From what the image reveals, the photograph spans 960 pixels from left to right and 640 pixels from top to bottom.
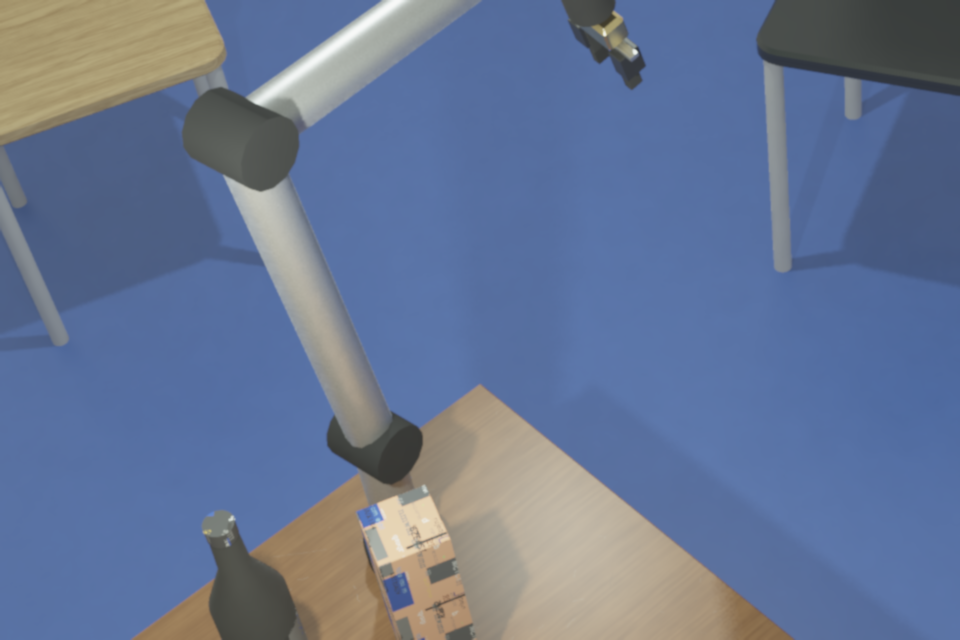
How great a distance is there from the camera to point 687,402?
9.564 ft

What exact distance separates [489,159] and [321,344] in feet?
5.438

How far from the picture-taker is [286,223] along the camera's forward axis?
1.615 metres

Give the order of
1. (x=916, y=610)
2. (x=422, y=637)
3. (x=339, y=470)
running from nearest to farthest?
(x=422, y=637) < (x=916, y=610) < (x=339, y=470)

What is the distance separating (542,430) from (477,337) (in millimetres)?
230

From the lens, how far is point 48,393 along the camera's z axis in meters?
3.128

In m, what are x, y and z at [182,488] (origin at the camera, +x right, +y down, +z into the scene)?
(-0.458, 0.259, 2.947)

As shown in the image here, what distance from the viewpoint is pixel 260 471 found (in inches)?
116.02

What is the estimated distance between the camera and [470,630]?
1862mm

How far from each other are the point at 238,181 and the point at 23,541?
1.531 m

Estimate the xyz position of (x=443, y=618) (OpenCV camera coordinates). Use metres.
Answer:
(-0.035, 0.286, 1.834)

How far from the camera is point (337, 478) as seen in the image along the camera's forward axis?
2.915 metres

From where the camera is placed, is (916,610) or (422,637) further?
(916,610)

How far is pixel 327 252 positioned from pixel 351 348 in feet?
4.959

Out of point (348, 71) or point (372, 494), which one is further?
point (372, 494)

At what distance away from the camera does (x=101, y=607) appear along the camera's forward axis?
2.813 meters

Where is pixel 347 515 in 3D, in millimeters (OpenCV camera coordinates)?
(-144, 212, 2081)

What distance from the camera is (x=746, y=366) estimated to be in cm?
294.7

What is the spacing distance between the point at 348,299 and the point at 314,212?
0.231 meters

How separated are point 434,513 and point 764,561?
3.382ft

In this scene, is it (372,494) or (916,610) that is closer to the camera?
(372,494)

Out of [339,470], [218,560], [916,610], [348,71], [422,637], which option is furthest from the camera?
[339,470]

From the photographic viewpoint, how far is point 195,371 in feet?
10.212
